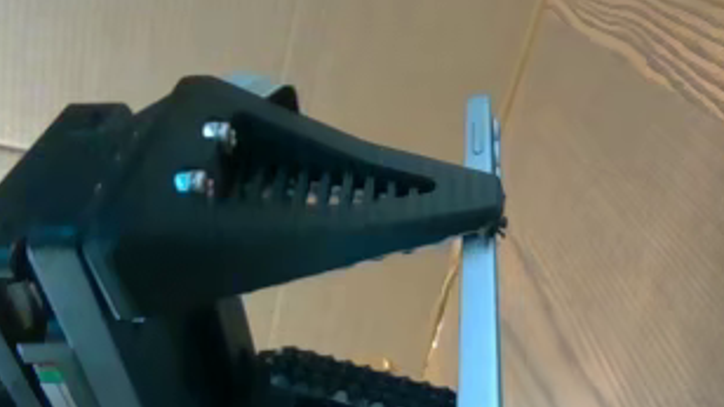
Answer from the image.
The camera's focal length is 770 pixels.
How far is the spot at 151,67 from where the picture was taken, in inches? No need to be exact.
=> 29
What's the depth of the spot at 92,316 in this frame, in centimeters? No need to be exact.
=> 15
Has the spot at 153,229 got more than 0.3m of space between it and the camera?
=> No.
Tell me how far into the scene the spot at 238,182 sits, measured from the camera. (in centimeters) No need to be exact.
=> 18
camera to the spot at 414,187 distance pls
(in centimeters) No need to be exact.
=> 17
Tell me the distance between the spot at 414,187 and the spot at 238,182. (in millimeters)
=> 39
